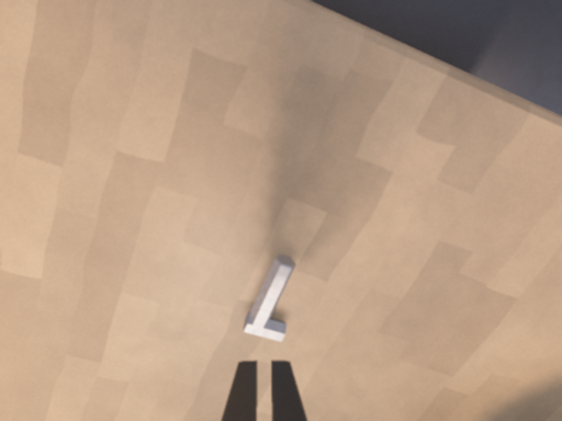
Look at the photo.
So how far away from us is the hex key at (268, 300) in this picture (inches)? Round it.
6in
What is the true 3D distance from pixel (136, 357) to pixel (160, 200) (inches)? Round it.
3in
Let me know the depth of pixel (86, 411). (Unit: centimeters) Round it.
19cm
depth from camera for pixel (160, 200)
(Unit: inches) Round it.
6in
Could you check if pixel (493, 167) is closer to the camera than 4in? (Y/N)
N
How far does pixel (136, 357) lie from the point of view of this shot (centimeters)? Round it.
17cm
